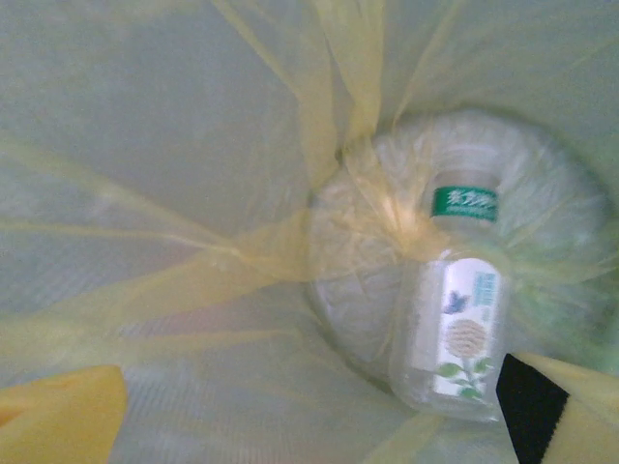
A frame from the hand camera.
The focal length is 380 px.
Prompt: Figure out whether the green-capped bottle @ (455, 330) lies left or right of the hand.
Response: right

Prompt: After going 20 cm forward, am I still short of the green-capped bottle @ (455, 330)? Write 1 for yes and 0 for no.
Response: 0

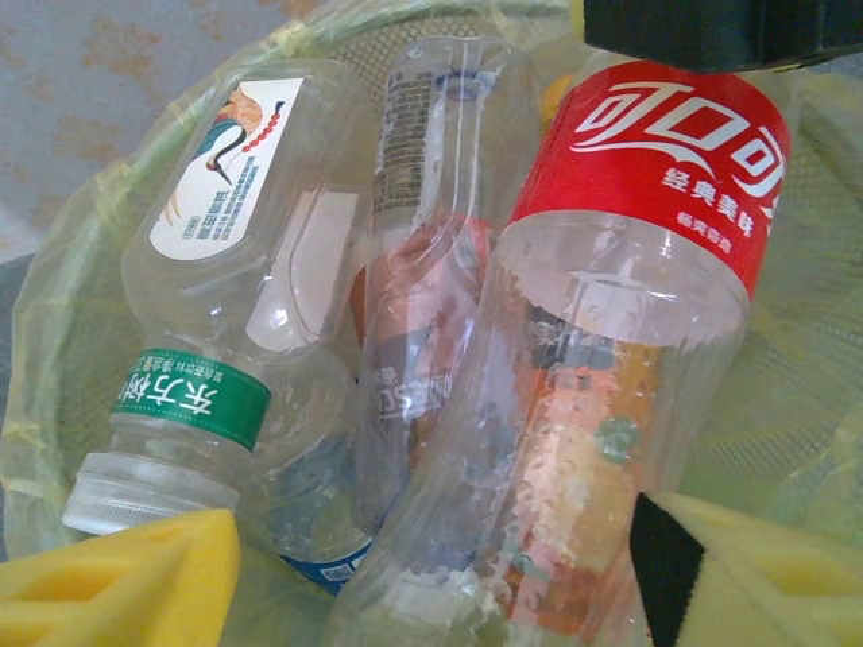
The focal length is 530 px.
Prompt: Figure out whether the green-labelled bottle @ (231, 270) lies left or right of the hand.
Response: left

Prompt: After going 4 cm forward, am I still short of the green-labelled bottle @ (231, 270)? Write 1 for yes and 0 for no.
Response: 1

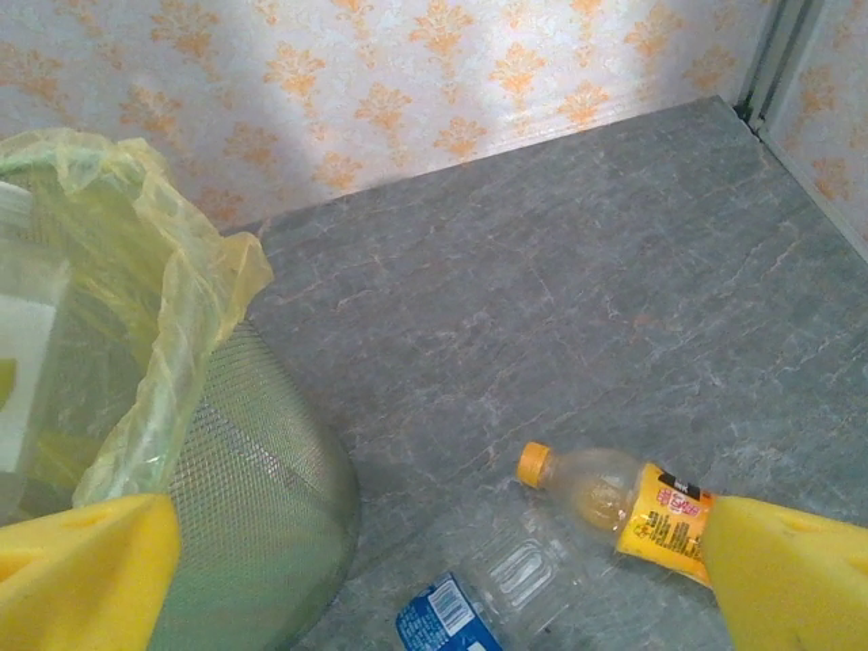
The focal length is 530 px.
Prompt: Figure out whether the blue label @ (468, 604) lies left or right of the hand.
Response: right

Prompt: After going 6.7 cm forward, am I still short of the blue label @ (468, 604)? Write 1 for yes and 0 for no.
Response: 1

